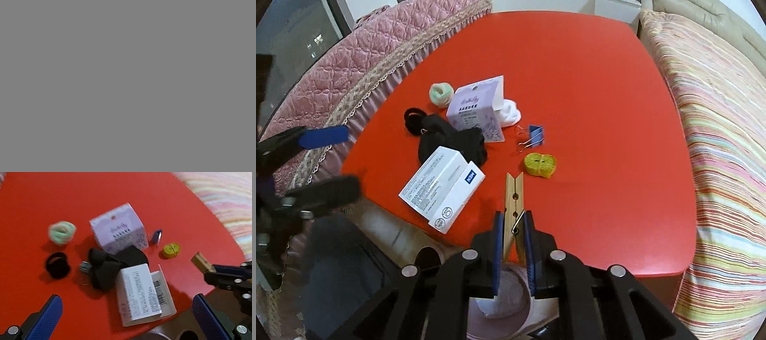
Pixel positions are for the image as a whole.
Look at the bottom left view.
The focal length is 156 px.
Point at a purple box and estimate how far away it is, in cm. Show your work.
Position in the image: (118, 231)
Edge pixels: (98, 243), (142, 223)
Size in the image = √((142 − 98)² + (243 − 223)²) = 48 px
Real size ≈ 6.6 cm
Depth = focal length × real size ÷ size in the image = 156 × 6.6 ÷ 48 = 21.4 cm
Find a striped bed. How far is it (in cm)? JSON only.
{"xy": [240, 183], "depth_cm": 72.7}
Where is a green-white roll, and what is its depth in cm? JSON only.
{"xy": [62, 233], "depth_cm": 22.0}
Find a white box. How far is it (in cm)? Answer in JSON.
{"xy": [141, 295], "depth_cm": 17.1}
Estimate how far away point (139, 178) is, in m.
0.39
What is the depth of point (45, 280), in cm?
20.3
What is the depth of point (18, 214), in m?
0.27
